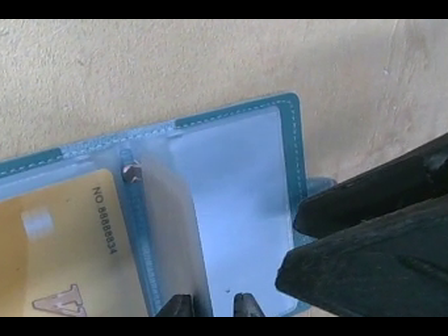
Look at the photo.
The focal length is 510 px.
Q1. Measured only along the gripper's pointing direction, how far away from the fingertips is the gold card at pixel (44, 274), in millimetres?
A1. Looks like 22 mm.

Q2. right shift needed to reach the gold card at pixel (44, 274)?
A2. no

